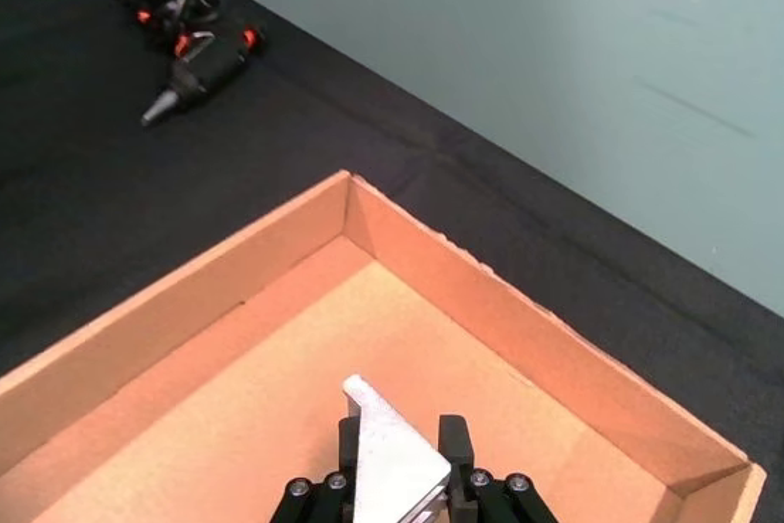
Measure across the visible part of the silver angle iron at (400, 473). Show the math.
Real span ≈ 2.2 cm
Edge pixels: (357, 469), (448, 478)
Span in pixels = √((448 − 357)² + (478 − 469)²) = 91 px
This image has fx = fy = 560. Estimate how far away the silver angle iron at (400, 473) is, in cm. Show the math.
Distance = focal length × real span / span in pixels = 560 × 2.2 / 91 = 13.5 cm
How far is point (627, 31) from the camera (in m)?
0.52
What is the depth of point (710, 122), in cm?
51.0
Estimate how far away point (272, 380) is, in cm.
23.0
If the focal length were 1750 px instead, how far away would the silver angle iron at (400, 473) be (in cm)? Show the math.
Distance = focal length × real span / span in pixels = 1750 × 2.2 / 91 = 42.3 cm
